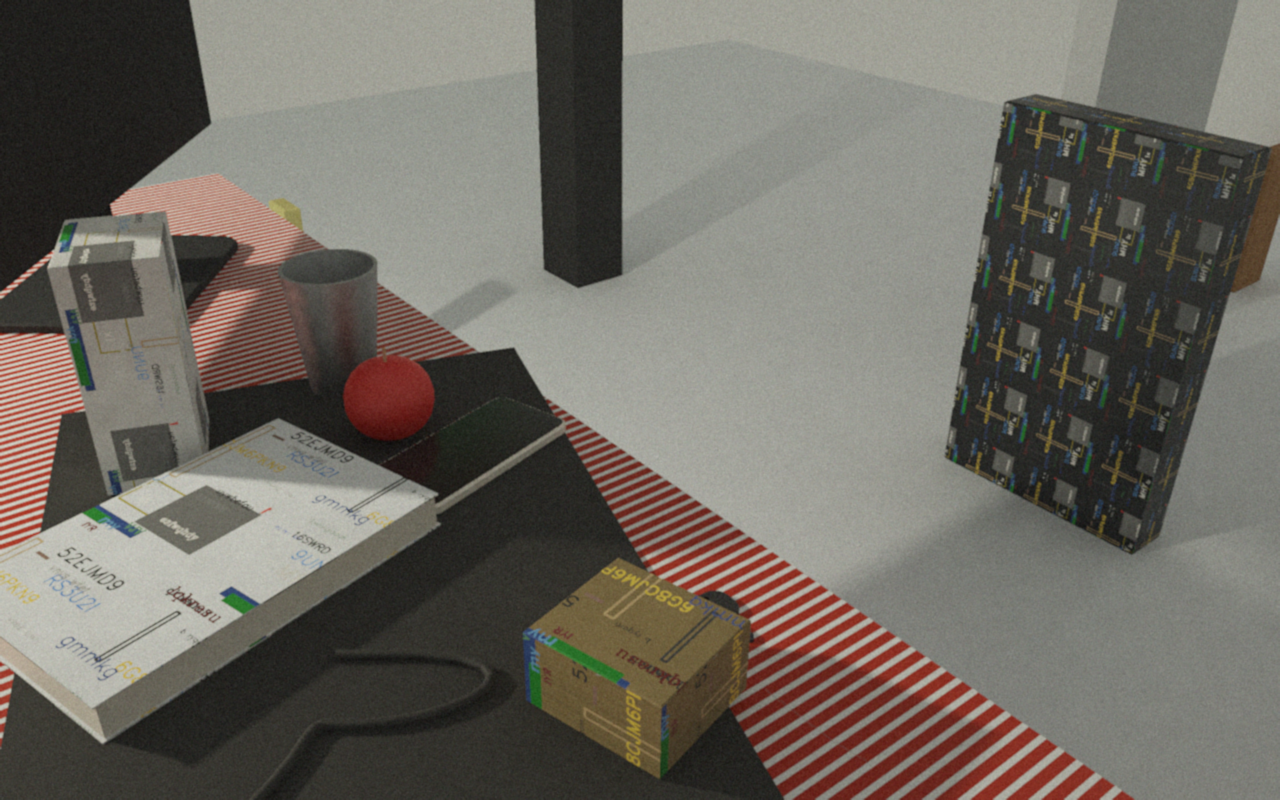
Q1. How far is it from the book at x=196, y=570 over to the phone at x=475, y=449?
A1. Roughly 21.1cm.

Q2. I'd like to know which is nearer the camera: the cup at x=332, y=313 or the book at x=196, y=570.
A2. Going with the book.

Q3. Work out how far the point at x=141, y=139 is from the camera's viewpoint.
A3. The point at x=141, y=139 sits about 108.7cm away.

Q4. what's the real distance the cup at x=332, y=313 to the box at x=637, y=664
A4. It comes to 40.9cm.

Q5. Which one is more in the foreground, the phone at x=475, y=449 or the box at x=637, y=664?
A5. The box is closer to the camera.

Q6. Which has the larger depth value, the point at x=644, y=638 or the point at x=1149, y=503?
A6. My answer is the point at x=1149, y=503.

Q7. Estimate depth: the point at x=1005, y=595.
A7. The camera is 206.9cm from the point at x=1005, y=595.

Q8. So how far away from us is the point at x=477, y=472 in this picture?
A8. Maybe 75.3cm.

